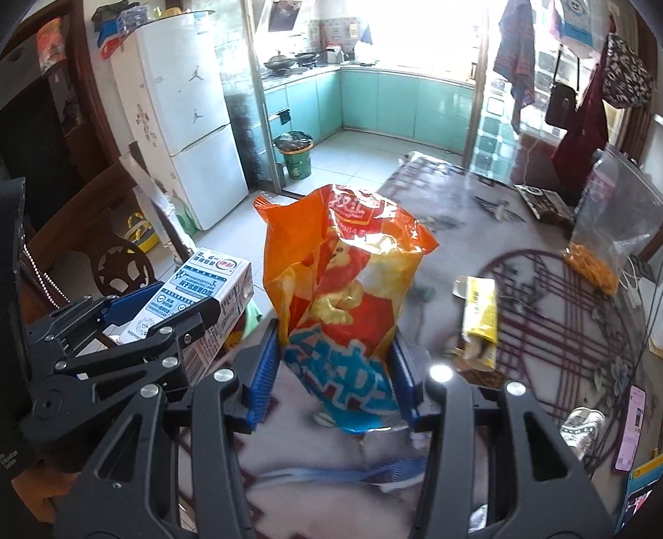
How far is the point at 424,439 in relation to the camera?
23.6 cm

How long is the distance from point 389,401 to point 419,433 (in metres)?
0.207

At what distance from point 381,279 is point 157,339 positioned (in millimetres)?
106

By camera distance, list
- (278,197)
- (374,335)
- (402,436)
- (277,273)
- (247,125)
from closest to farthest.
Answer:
(374,335), (277,273), (402,436), (247,125), (278,197)

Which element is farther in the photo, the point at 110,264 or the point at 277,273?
the point at 110,264

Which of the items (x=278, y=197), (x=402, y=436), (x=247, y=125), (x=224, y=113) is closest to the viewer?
(x=402, y=436)

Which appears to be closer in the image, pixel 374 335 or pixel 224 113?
pixel 374 335

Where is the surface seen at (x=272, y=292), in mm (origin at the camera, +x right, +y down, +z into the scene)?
(-28, 11, 123)

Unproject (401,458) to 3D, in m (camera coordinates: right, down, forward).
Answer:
(0.077, 0.210, 0.226)

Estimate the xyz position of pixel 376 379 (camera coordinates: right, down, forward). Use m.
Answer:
(0.018, 0.045, 0.099)

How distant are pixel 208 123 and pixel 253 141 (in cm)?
40.9

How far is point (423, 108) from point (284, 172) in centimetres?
148.1

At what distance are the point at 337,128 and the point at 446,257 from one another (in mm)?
2665

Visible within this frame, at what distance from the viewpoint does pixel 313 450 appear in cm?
24.1

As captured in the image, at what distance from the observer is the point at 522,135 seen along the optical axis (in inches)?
30.43

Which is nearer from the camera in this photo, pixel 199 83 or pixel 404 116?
pixel 199 83

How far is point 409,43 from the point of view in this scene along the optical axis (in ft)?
6.264

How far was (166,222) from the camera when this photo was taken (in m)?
0.556

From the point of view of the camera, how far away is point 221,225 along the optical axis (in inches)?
66.83

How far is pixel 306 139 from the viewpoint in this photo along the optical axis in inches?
71.70

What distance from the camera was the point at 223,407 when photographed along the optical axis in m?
0.067

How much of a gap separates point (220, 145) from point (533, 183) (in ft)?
5.790

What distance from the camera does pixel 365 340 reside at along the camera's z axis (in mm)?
100
